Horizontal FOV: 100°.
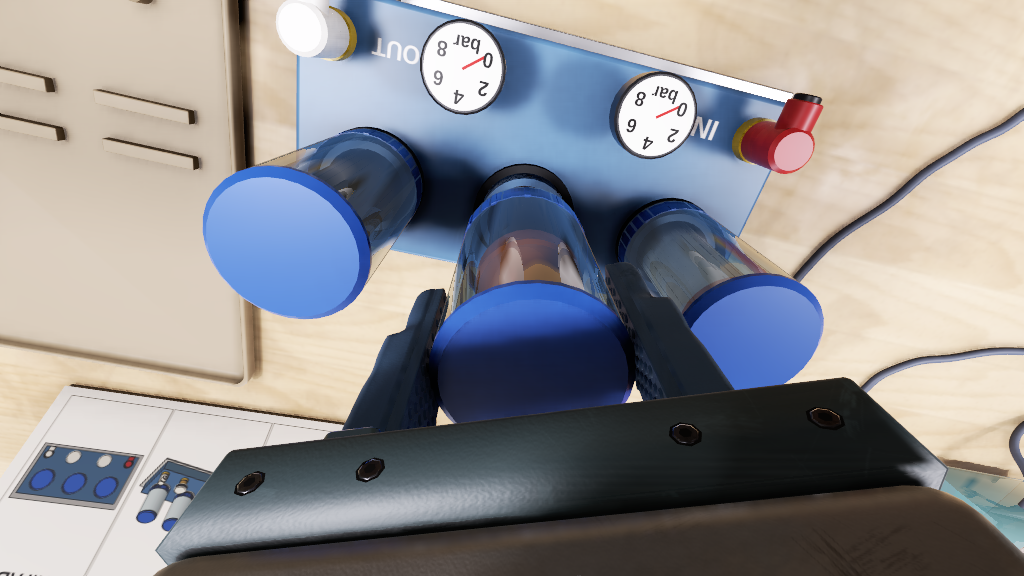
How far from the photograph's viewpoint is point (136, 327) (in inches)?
13.20

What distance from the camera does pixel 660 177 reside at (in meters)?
0.253

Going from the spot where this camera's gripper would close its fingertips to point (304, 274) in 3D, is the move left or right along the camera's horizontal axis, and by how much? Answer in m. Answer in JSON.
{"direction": "left", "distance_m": 0.081}

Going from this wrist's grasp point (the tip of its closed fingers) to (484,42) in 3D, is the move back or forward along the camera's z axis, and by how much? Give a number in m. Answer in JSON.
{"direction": "forward", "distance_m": 0.022}

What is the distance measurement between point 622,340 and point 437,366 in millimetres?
50

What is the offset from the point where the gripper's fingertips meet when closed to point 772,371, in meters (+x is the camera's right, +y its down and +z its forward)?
(0.101, 0.030, 0.014)

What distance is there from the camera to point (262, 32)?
251 millimetres

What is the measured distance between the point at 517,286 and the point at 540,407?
38mm

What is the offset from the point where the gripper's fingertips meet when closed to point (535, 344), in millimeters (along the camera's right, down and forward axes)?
(1, 11, -48)

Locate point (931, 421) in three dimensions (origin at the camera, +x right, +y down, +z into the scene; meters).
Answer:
(0.370, 0.118, 0.384)

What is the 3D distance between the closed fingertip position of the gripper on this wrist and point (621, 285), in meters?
0.038

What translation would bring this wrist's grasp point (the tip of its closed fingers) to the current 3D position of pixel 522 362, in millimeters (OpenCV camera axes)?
(-3, 16, -46)

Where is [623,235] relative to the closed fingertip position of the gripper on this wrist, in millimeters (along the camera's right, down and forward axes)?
(61, -36, 95)

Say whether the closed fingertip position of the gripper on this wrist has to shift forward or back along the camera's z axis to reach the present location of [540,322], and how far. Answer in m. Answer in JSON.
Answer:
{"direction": "back", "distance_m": 0.051}

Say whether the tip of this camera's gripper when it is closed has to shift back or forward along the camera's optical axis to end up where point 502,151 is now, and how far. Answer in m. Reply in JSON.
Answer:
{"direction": "forward", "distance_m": 0.083}

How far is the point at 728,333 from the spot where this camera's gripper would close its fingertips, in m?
0.080

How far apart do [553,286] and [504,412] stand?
0.041 metres

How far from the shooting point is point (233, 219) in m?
0.149

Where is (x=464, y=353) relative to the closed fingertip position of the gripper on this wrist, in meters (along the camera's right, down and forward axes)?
(-0.018, 0.013, -0.047)

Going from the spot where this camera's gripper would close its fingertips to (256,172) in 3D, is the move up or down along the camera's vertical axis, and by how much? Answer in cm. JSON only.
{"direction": "up", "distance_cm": 4.2}
